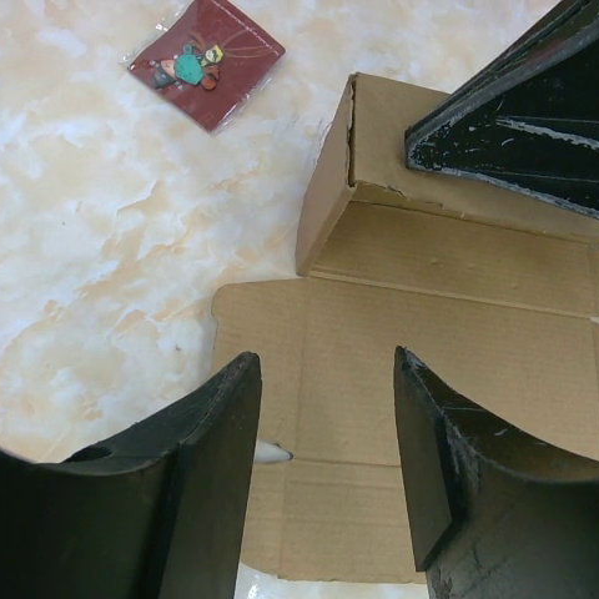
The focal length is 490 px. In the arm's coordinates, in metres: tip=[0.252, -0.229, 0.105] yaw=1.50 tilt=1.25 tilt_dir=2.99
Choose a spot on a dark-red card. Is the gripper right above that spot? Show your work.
Dark-red card: at (214, 55)
Where the gripper would land: (282, 408)
Gap right in the picture: about -0.049 m
Gap up in the picture: about 0.190 m
Picture right, in the arm's axes = (cos(yaw), sin(yaw)) = (cos(1.50), sin(1.50)) = (0.071, 0.997)
Picture up, in the arm's axes = (-sin(yaw), cos(yaw)) = (-0.997, 0.071)
Move = gap right * picture right + gap up * picture up = -0.049 * (0.071, 0.997) + 0.190 * (-0.997, 0.071) = (-0.193, -0.035) m
Target = tip + move = (0.252, -0.229) + (-0.193, -0.035) = (0.059, -0.264) m
Length of the move = sqrt((-0.193)^2 + (-0.035)^2) = 0.196 m
Lined up (within 0.02 m)? 0.196 >= 0.02, so no
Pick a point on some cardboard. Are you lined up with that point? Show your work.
Cardboard: at (483, 277)
Where the gripper would land: (282, 408)
Gap right in the picture: about 0.113 m
Gap up in the picture: about 0.078 m
Picture right, in the arm's axes = (cos(yaw), sin(yaw)) = (cos(1.50), sin(1.50)) = (0.071, 0.997)
Picture up, in the arm's axes = (-sin(yaw), cos(yaw)) = (-0.997, 0.071)
Move = gap right * picture right + gap up * picture up = 0.113 * (0.071, 0.997) + 0.078 * (-0.997, 0.071) = (-0.070, 0.118) m
Target = tip + move = (0.252, -0.229) + (-0.070, 0.118) = (0.182, -0.111) m
Length of the move = sqrt((-0.070)^2 + 0.118^2) = 0.137 m
Lined up (within 0.02 m)? 0.137 >= 0.02, so no
